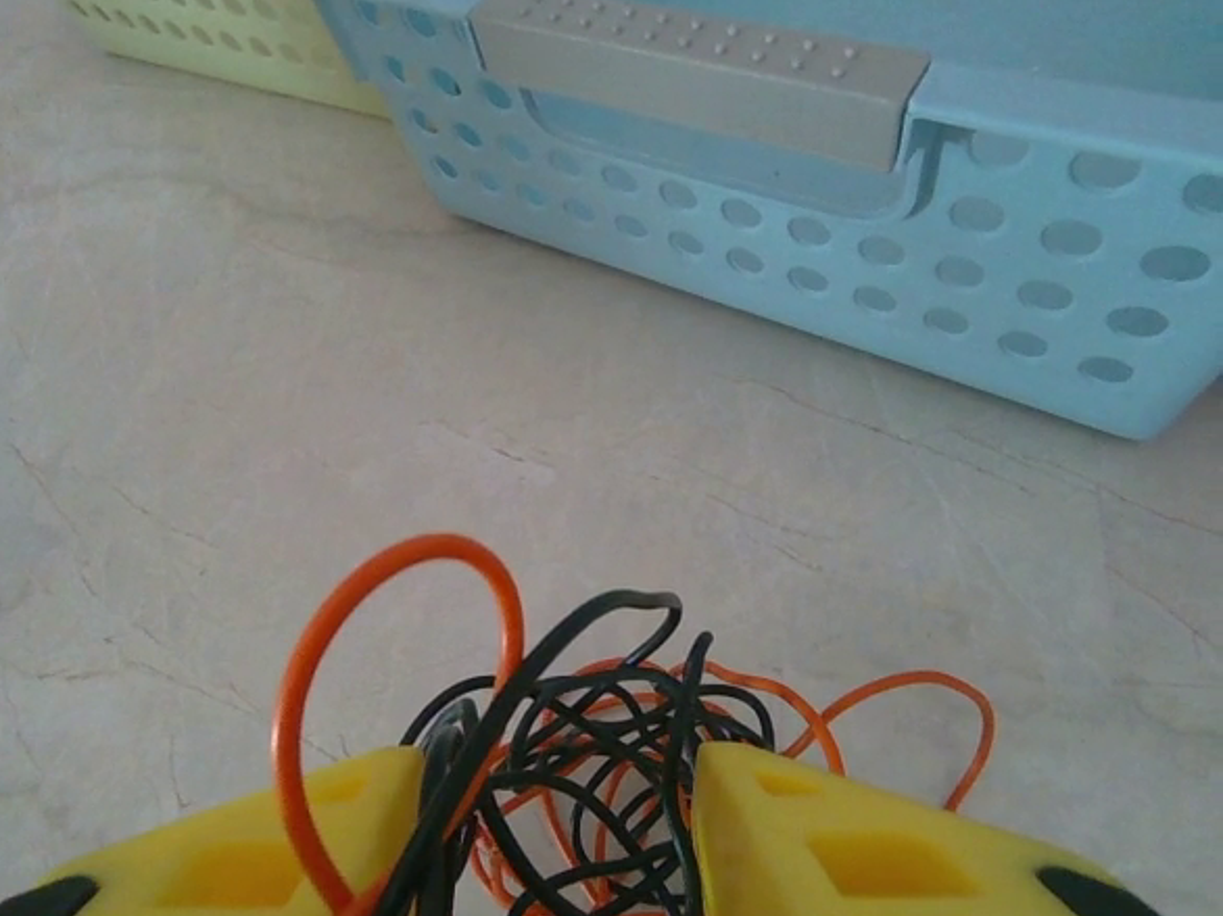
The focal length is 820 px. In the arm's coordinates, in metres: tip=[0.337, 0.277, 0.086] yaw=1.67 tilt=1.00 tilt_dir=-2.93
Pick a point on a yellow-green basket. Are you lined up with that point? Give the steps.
Yellow-green basket: at (243, 28)
Spot straight below the gripper: (624, 850)
Error right in the picture ≈ -0.107 m
Error up in the picture ≈ 0.246 m
Picture right, in the arm's axes = (cos(yaw), sin(yaw)) = (cos(1.67), sin(1.67)) = (-0.099, 0.995)
Picture up, in the arm's axes = (-sin(yaw), cos(yaw)) = (-0.995, -0.099)
Move = error right * picture right + error up * picture up = -0.107 * (-0.099, 0.995) + 0.246 * (-0.995, -0.099) = (-0.234, -0.131) m
New position = tip + move = (0.337, 0.277) + (-0.234, -0.131) = (0.103, 0.146) m
Distance to move = sqrt((-0.234)^2 + (-0.131)^2) = 0.268 m
Lined up (within 0.02 m)? 0.268 >= 0.02, so no
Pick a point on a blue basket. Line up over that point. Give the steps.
Blue basket: at (956, 178)
Spot straight below the gripper: (624, 850)
Error right in the picture ≈ 0.066 m
Error up in the picture ≈ 0.091 m
Picture right, in the arm's axes = (cos(yaw), sin(yaw)) = (cos(1.67), sin(1.67)) = (-0.099, 0.995)
Picture up, in the arm's axes = (-sin(yaw), cos(yaw)) = (-0.995, -0.099)
Move = error right * picture right + error up * picture up = 0.066 * (-0.099, 0.995) + 0.091 * (-0.995, -0.099) = (-0.097, 0.057) m
New position = tip + move = (0.337, 0.277) + (-0.097, 0.057) = (0.240, 0.334) m
Distance to move = sqrt((-0.097)^2 + 0.057^2) = 0.113 m
Already lined up (within 0.02 m)? 0.113 >= 0.02, so no
